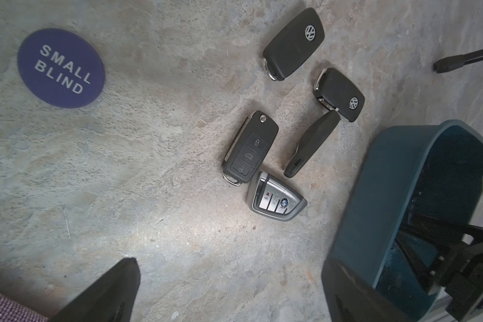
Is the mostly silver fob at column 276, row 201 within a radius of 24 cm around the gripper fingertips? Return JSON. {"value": true}
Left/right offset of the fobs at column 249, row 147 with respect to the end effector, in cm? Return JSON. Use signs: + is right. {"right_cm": 1.6}
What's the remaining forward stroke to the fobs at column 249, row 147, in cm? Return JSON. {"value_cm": 10.0}
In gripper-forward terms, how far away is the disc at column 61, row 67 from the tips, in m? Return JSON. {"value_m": 0.079}
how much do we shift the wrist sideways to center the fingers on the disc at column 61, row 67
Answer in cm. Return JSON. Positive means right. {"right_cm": -11.3}
